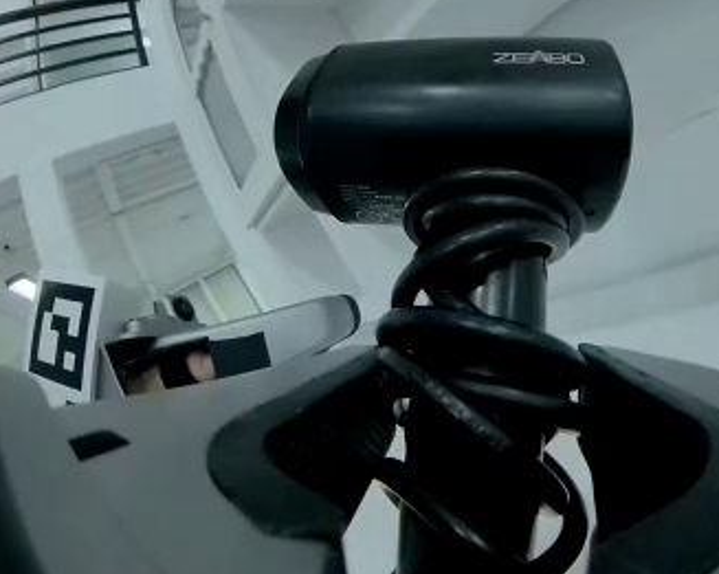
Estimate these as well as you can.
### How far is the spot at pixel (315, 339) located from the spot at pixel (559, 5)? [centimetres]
~46.6 centimeters

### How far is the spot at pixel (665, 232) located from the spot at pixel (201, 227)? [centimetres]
~472.7 centimeters

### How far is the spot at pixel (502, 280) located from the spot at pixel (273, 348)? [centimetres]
~12.8 centimeters

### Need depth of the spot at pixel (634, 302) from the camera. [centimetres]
~41.5 centimeters

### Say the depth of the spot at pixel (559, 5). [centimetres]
~26.7 centimeters

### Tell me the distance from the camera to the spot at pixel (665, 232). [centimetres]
~33.2 centimeters

